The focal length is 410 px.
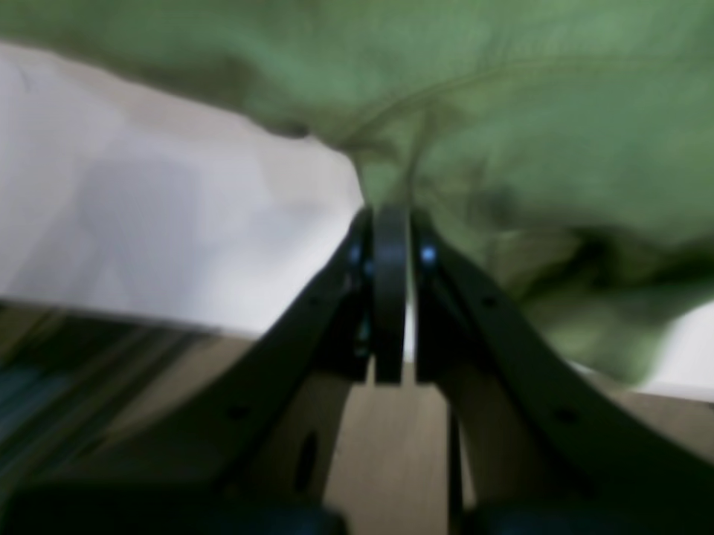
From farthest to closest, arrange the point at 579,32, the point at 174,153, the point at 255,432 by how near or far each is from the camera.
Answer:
the point at 174,153 > the point at 579,32 > the point at 255,432

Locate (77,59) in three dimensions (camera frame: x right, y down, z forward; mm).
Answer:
(-105, -79, 166)

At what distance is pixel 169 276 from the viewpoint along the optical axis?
200 mm

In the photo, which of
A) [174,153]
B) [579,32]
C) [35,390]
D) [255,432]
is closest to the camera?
[255,432]

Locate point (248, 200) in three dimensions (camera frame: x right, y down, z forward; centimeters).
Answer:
(-4.5, -2.8, 17.7)

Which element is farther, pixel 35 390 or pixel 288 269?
pixel 35 390

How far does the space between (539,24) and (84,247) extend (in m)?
0.21

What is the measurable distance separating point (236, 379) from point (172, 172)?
0.14 m

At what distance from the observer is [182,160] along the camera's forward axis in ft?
0.57

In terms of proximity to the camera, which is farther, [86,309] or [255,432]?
[86,309]

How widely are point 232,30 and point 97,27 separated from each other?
0.166 ft

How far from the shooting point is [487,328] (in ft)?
0.24

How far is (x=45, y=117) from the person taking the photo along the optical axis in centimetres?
18.0

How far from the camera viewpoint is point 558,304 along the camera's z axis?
0.495 feet

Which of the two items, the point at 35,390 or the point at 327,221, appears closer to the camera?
the point at 327,221

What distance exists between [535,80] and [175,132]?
13.8 cm

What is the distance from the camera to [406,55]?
137 mm

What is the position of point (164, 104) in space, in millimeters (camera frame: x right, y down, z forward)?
(-74, -64, 167)

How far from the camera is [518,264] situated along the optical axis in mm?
152

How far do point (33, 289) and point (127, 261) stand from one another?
0.06 m

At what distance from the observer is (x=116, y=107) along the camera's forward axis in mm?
171

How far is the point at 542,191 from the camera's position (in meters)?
0.13

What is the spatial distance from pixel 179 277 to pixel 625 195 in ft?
0.63
